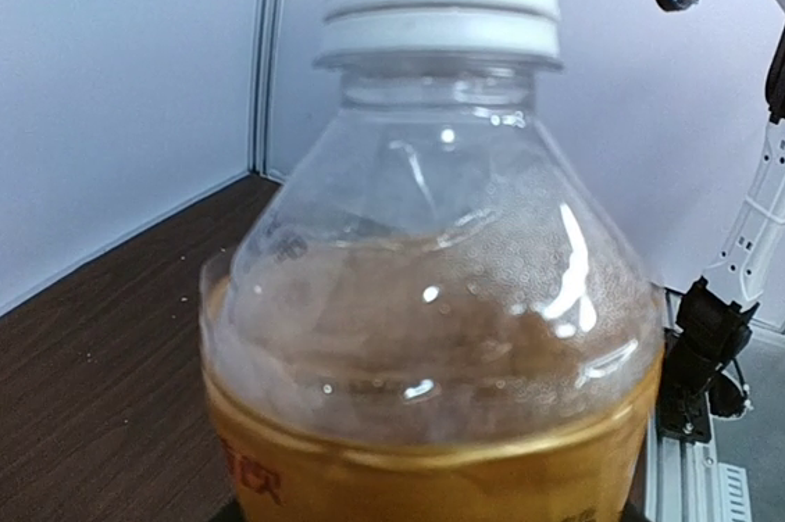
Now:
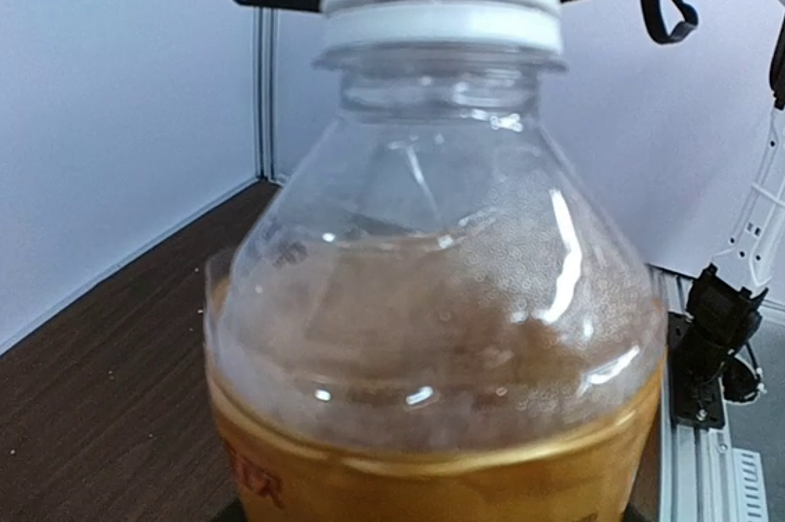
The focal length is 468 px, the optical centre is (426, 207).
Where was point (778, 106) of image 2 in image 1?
[773, 120]
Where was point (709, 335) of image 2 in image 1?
[698, 348]
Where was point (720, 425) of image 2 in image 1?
[706, 439]
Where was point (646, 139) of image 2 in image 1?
[641, 151]
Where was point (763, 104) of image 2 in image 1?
[758, 118]
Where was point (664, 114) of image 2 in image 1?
[660, 127]
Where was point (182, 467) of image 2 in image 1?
[157, 454]
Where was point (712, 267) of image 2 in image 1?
[702, 280]
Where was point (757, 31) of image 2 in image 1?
[756, 49]
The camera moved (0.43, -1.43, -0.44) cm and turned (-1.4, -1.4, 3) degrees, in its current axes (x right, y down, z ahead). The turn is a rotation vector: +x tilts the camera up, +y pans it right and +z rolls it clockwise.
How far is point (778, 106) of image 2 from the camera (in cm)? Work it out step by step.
Match in image 1: (773, 120)
Lens distortion: too large to triangulate
Estimated depth ≈ 34.7 cm
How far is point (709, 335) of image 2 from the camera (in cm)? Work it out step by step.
Match in image 1: (698, 348)
Lens distortion: too large to triangulate
Estimated depth ≈ 45.3 cm
